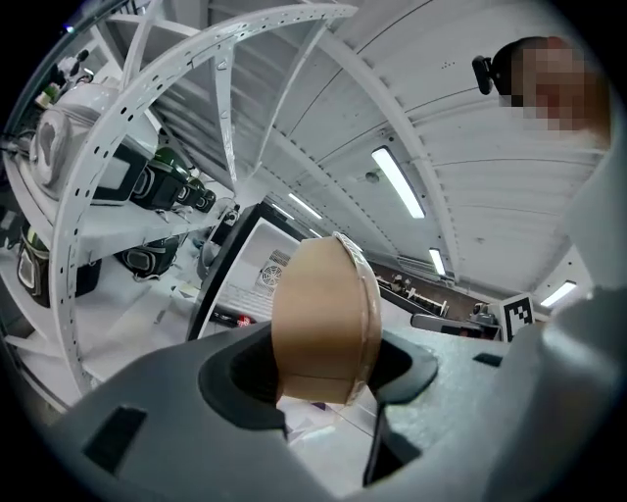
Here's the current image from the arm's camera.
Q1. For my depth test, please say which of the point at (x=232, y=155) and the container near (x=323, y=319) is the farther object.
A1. The point at (x=232, y=155)

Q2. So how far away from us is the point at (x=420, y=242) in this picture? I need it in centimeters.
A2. 308 cm

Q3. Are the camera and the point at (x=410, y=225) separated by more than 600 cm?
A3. No

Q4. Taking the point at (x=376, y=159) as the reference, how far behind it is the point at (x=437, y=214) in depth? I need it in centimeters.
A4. 35 cm

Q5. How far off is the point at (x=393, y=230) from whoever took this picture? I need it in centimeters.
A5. 345 cm

